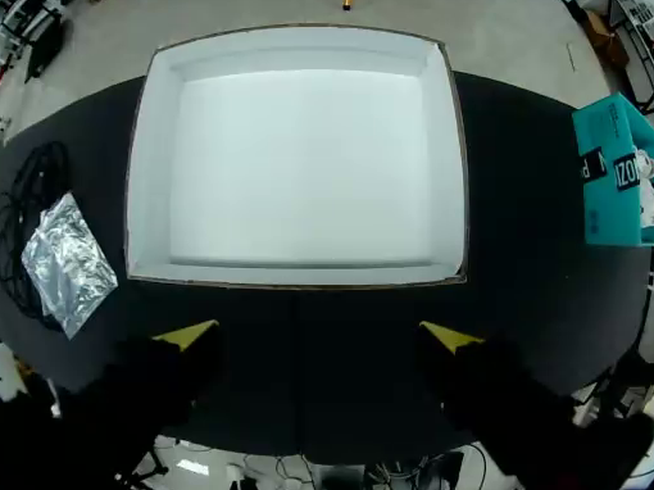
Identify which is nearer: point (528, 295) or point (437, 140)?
point (437, 140)

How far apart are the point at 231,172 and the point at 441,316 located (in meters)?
0.36

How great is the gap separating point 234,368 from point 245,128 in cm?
35.1

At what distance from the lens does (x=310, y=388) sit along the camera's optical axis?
368 mm

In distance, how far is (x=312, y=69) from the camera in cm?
33.3

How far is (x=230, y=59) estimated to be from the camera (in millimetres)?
288

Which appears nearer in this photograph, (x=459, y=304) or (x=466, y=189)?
(x=466, y=189)

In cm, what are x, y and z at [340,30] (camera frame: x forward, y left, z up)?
(23.6, -1.8, 24.3)

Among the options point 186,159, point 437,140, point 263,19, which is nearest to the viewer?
point 437,140

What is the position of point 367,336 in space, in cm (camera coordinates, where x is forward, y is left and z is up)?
(36.4, -5.8, -12.9)

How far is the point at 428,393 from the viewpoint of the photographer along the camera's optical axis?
37.6 centimetres

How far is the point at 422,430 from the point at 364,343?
0.23 m

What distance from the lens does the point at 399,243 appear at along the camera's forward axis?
1.157ft

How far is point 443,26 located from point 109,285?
1.34 meters

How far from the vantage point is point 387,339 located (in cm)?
36.5

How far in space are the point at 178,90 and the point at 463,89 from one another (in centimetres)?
45.2

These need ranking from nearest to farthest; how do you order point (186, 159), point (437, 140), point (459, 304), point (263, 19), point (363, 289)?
point (363, 289) < point (437, 140) < point (186, 159) < point (459, 304) < point (263, 19)

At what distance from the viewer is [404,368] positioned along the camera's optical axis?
0.37 metres

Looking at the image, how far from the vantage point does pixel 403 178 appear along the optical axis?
1.142ft

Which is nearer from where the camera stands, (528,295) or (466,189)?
(466,189)

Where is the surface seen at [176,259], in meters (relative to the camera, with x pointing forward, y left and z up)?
(0.344, 0.215, -0.023)

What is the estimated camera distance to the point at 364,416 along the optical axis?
0.37 meters

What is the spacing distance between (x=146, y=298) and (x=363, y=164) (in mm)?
381
